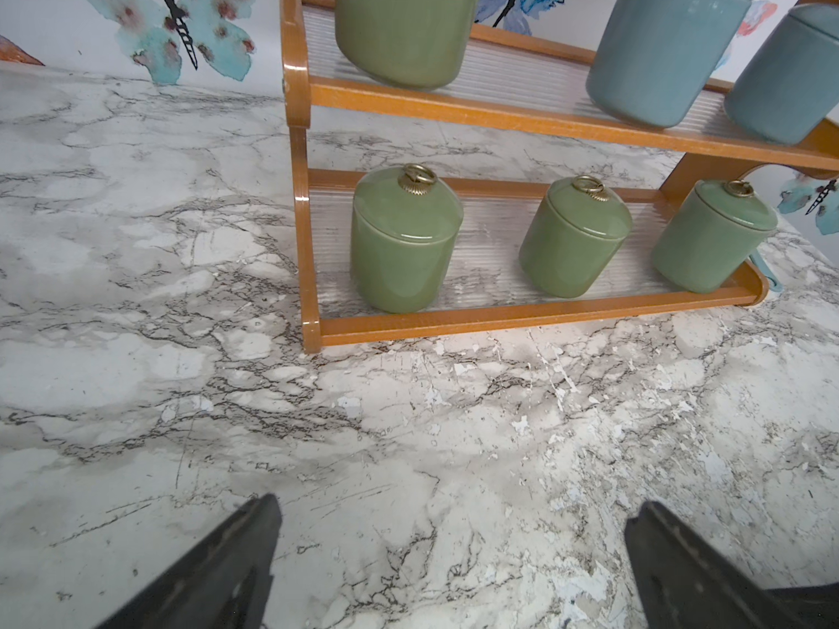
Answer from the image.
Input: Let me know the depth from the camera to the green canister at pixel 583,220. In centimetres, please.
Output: 28.7cm
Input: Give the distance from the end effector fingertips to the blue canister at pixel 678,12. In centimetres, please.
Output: 26.8cm
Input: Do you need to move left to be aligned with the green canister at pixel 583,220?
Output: no
